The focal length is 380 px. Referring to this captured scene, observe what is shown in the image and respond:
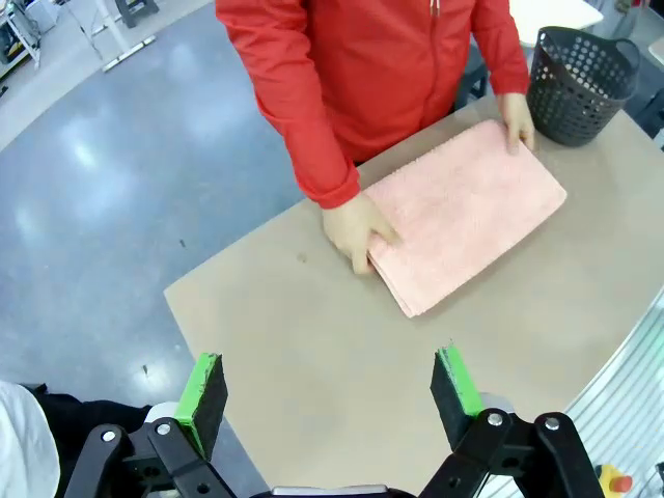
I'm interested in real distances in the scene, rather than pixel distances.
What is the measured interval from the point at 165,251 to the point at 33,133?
1.99 metres

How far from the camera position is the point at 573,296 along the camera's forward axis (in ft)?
1.94

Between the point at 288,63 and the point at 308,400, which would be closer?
the point at 288,63

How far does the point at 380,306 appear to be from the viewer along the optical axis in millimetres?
623

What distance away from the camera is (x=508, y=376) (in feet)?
1.82

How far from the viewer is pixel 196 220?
5.769ft

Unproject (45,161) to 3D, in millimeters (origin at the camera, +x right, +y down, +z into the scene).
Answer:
(-2075, -680, 2113)

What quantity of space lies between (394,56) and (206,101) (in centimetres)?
187.6

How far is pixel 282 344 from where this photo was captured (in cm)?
61.1

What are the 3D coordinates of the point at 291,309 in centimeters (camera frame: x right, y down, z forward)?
(-6.8, 9.3, 63.4)

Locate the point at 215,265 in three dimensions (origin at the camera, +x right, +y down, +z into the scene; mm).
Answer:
(-215, 19, 679)

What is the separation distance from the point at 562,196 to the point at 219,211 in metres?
1.51

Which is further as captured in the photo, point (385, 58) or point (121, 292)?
point (121, 292)

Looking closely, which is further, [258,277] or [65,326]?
[65,326]

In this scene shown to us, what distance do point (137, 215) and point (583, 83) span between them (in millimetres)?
1998

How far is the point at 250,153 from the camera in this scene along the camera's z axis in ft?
6.19

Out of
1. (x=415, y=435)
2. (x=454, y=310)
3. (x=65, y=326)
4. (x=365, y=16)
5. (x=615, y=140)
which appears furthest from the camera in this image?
(x=65, y=326)

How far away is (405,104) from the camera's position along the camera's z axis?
0.66 m

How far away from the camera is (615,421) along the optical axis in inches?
23.91

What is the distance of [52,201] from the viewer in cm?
194.4

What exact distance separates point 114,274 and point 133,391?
0.60 meters

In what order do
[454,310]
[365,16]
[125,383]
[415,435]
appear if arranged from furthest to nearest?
[125,383]
[454,310]
[415,435]
[365,16]

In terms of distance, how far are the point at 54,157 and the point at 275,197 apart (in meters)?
1.80
